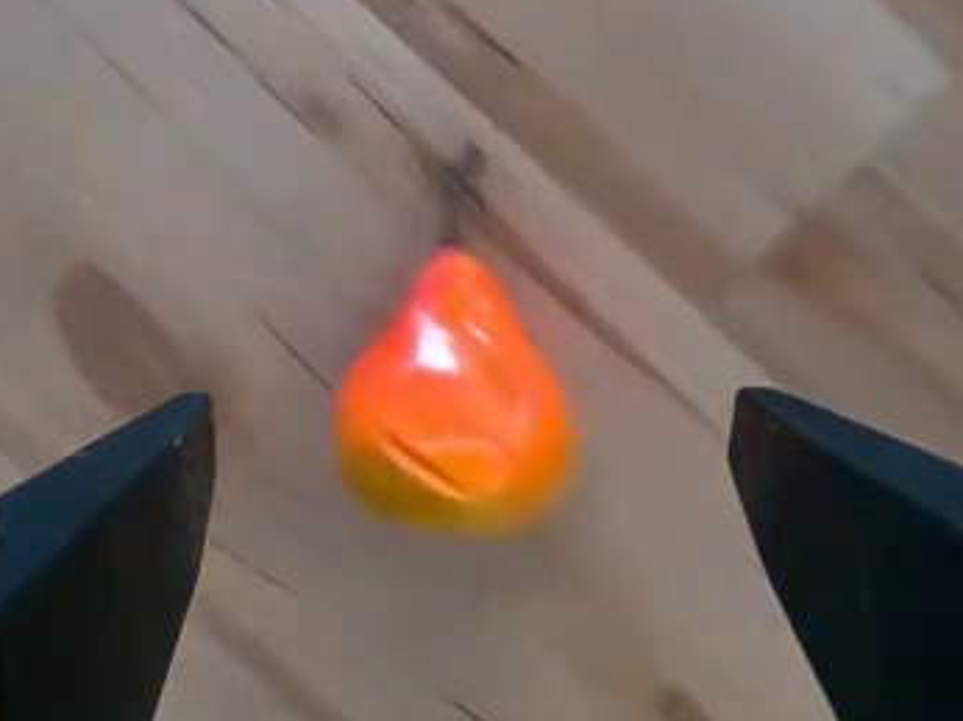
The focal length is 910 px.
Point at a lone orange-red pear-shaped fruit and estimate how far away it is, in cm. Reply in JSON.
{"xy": [455, 393], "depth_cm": 10.9}
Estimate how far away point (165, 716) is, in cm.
15.6
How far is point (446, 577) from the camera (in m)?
0.14
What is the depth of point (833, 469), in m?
0.09
